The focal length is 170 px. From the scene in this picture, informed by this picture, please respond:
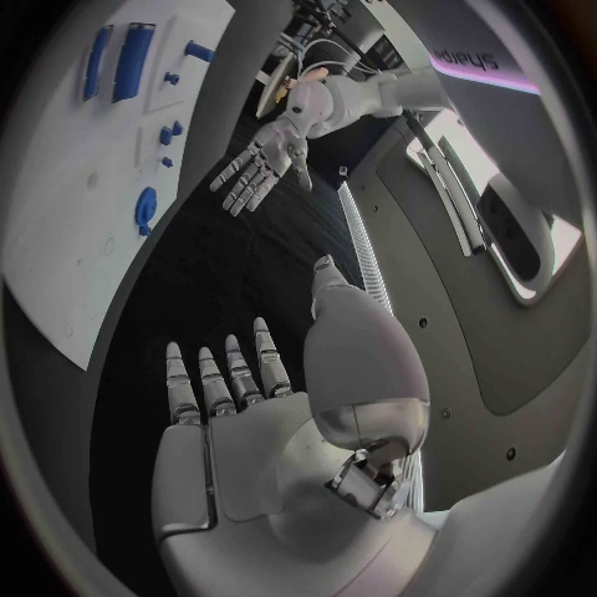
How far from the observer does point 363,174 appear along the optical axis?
2206 millimetres

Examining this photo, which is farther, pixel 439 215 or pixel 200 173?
pixel 439 215

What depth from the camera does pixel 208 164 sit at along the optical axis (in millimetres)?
522

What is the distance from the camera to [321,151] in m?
2.029

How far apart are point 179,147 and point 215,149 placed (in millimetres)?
343

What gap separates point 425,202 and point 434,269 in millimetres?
668

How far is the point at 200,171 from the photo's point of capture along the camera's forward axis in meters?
0.478

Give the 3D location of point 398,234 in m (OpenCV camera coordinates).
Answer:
(1.144, -0.565, 1.595)

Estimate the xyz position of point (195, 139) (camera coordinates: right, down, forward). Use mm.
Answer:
(-262, -334, 317)

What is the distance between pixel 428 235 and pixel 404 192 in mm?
608

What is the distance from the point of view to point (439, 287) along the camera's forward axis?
1096mm

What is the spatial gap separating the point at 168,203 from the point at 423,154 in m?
0.873

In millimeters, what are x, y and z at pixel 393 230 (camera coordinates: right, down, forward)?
(1124, -618, 1660)

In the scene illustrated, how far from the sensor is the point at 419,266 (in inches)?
51.35

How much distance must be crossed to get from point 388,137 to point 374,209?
101.6cm

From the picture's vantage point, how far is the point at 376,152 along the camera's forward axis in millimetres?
2023

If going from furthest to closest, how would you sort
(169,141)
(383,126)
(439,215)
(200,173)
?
(383,126)
(439,215)
(200,173)
(169,141)

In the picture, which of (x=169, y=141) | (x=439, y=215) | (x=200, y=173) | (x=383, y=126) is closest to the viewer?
(x=169, y=141)

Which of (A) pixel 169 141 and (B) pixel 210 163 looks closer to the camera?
(A) pixel 169 141

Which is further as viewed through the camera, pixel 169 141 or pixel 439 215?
pixel 439 215

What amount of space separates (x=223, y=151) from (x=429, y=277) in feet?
5.529

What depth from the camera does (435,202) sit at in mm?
1253

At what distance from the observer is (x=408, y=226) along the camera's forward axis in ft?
4.892
